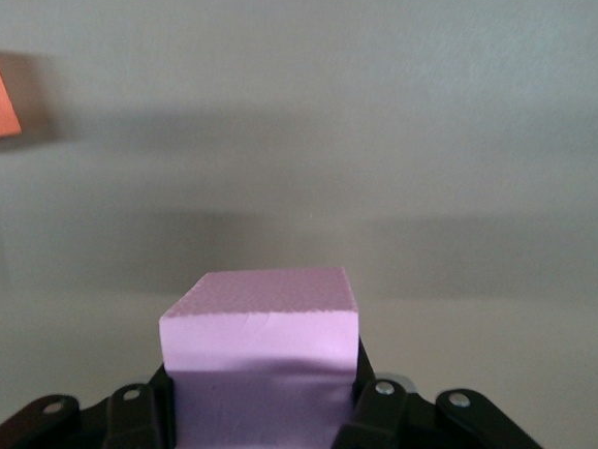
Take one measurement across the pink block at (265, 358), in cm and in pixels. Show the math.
Actual size: about 5.7 cm
Edge pixels: (163, 358), (356, 358)
Size in pixels = 356 - 163 = 193 px
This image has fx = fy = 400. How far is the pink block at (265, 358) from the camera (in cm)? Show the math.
Distance = focal length * actual size / size in pixels = 400 * 5.7 / 193 = 11.8 cm
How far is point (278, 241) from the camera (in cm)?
30.5
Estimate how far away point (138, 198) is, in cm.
30.3
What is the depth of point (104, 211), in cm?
30.7
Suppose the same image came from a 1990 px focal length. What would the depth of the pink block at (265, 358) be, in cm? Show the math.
Distance = focal length * actual size / size in pixels = 1990 * 5.7 / 193 = 58.8 cm
